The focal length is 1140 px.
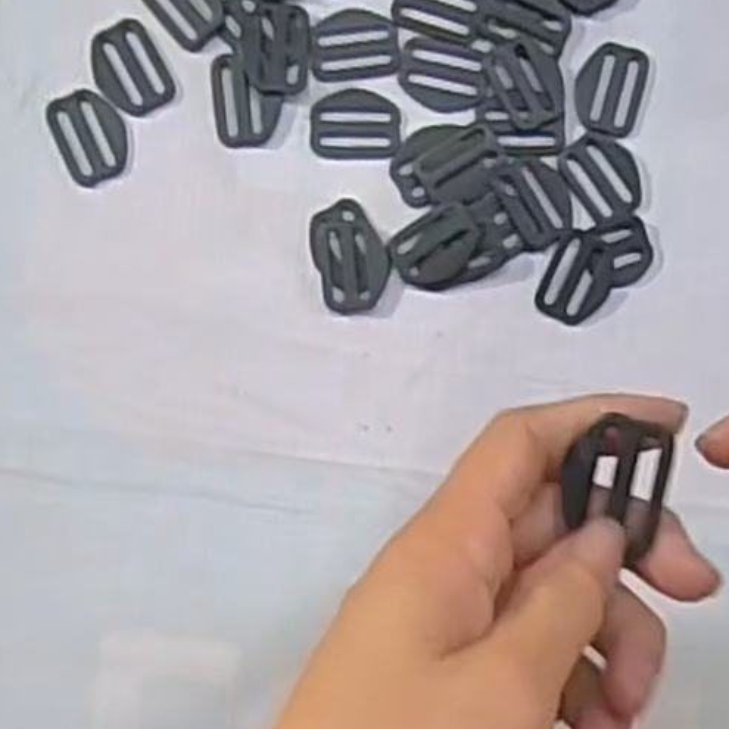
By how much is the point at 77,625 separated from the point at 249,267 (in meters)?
0.144

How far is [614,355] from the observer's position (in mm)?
409

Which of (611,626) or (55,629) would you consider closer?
(611,626)

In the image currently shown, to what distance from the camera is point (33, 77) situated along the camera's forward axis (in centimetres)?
43.5

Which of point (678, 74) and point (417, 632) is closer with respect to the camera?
point (417, 632)

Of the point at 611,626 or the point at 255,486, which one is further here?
the point at 255,486

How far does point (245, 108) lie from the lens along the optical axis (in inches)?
16.78

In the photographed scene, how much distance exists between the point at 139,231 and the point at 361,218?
0.262 ft

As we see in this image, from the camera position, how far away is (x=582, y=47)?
1.372 ft

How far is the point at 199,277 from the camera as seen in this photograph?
1.397 feet

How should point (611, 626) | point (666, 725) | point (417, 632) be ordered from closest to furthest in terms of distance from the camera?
1. point (417, 632)
2. point (611, 626)
3. point (666, 725)

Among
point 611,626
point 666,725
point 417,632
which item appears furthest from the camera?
point 666,725

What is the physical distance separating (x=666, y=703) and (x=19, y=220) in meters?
0.292

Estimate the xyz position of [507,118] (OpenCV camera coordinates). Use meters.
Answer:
(0.052, -0.088, 0.417)

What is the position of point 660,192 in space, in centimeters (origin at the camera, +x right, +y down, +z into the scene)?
(10.8, -6.2, 41.3)

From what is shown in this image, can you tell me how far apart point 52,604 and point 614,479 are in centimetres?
24.7

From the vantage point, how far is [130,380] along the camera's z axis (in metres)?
0.423

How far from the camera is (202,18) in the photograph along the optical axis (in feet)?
1.408

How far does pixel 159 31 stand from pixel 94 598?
20.4 cm

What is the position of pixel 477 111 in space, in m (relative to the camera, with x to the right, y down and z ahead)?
(0.042, -0.090, 0.419)

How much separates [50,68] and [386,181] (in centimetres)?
12.5

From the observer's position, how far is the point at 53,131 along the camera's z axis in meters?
0.431

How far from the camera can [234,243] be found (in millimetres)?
425
